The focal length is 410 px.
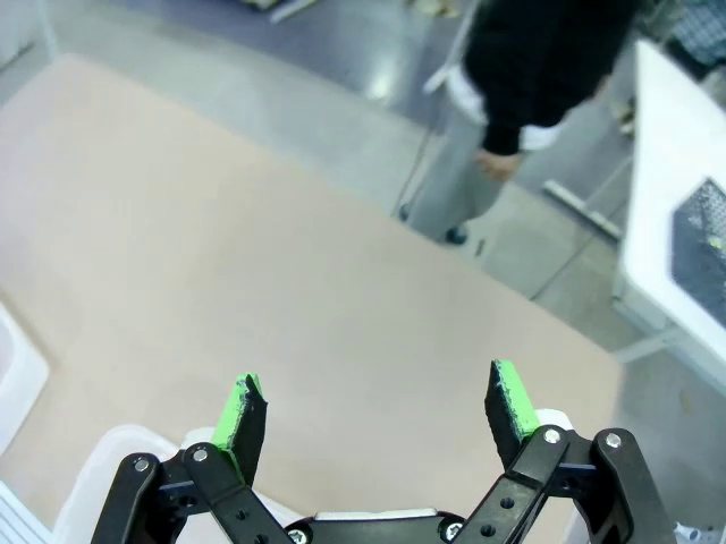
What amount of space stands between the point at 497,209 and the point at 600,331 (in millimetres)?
712

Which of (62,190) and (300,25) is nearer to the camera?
(62,190)

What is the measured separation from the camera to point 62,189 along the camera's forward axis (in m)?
0.492

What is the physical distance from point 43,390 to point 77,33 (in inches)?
99.88

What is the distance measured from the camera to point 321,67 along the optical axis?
1.851 metres

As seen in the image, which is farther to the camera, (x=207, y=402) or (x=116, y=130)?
(x=116, y=130)

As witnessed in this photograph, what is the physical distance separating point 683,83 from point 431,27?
1.587 m

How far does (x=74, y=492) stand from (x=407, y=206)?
1.466m

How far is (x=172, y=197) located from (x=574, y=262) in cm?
170.0

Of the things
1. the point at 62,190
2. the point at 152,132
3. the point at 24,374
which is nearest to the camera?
the point at 24,374

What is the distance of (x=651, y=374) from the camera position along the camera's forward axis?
1.523 meters

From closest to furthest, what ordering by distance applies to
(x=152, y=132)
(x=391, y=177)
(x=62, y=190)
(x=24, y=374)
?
(x=24, y=374), (x=62, y=190), (x=152, y=132), (x=391, y=177)

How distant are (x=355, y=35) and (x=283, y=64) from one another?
0.504 m

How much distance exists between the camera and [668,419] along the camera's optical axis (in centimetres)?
144.9

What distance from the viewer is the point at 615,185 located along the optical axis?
6.362 ft

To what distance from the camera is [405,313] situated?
512 mm

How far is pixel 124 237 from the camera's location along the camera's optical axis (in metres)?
0.483

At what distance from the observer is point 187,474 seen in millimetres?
90

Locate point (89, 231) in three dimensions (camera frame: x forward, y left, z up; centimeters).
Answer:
(47.7, 37.8, 6.7)

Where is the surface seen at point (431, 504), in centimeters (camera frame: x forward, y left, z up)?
(42.3, -7.8, -26.0)

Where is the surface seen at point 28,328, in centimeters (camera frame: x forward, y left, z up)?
(41.0, 44.0, -6.3)

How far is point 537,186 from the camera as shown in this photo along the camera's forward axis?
184.0 centimetres

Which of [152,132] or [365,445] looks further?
[152,132]
